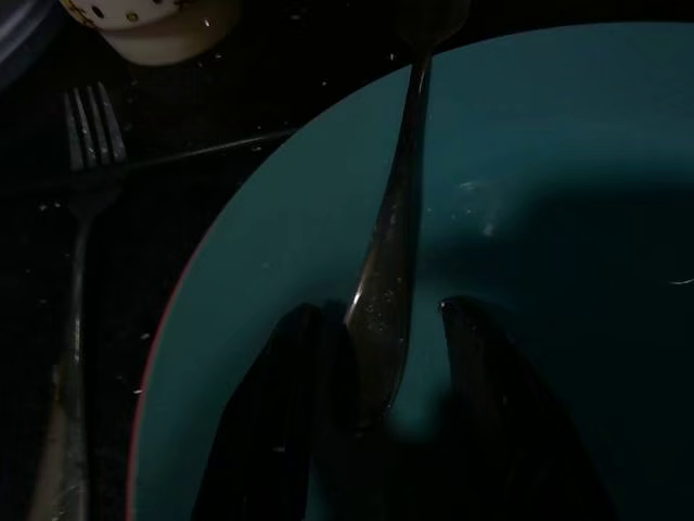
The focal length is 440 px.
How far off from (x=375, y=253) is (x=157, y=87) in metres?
0.152

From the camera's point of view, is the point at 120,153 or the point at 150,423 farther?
the point at 120,153

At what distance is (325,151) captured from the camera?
4.75 inches

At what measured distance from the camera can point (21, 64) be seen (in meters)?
0.213

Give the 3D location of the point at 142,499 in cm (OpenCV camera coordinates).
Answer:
(-4.4, 5.2, 9.4)

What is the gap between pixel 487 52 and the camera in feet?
0.392

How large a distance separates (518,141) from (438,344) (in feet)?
0.201

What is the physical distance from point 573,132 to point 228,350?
10.8cm

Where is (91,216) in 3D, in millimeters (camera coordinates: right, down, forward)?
(-99, -16, 170)

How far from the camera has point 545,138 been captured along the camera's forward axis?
122 mm

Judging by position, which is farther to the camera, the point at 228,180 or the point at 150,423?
the point at 228,180

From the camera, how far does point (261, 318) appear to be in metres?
0.113

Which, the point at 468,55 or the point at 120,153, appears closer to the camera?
the point at 468,55

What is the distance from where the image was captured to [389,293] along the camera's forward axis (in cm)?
11.0

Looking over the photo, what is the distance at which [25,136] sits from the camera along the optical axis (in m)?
0.201

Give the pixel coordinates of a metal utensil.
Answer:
(390, 272)

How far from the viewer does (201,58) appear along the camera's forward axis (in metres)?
0.206
